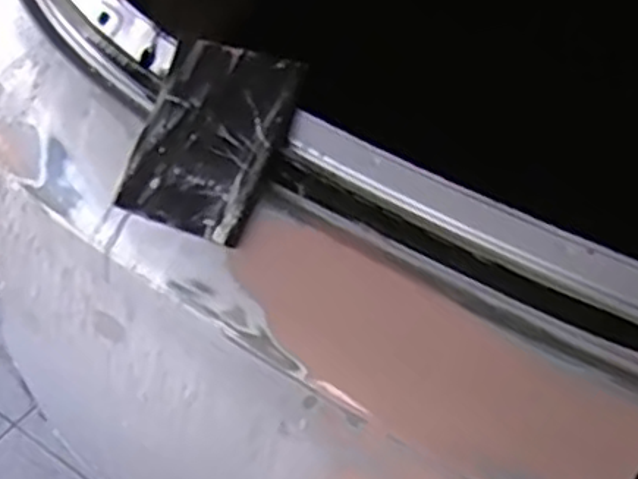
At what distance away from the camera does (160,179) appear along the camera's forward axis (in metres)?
0.61

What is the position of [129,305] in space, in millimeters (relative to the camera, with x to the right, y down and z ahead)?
(-141, 49, 620)

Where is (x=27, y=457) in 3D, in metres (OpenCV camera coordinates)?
(-0.554, 0.415, 1.587)

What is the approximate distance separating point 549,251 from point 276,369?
0.19m

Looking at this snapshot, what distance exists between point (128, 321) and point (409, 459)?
0.789 feet

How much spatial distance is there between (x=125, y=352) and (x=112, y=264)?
0.07 meters

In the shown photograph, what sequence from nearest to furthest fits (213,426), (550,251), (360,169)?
(550,251), (360,169), (213,426)

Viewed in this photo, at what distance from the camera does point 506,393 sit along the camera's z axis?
0.49m

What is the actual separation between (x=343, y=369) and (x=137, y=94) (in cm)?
27.9

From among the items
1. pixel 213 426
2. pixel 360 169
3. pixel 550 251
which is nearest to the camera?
pixel 550 251

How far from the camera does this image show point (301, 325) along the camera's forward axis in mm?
541

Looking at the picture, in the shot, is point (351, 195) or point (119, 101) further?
point (119, 101)

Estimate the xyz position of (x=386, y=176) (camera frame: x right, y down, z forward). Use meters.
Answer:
(0.045, -0.042, 0.550)

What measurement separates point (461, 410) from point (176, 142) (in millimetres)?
283

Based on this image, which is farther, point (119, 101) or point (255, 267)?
point (119, 101)

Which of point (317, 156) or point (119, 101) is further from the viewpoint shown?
point (119, 101)

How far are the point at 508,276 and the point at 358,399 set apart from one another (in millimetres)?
122

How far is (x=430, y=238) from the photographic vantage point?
0.54m

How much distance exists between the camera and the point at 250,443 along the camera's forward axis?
1.950 ft

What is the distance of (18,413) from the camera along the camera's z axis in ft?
5.43

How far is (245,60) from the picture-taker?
606mm

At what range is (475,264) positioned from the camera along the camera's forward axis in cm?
52.9

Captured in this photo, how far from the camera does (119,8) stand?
69.6 centimetres
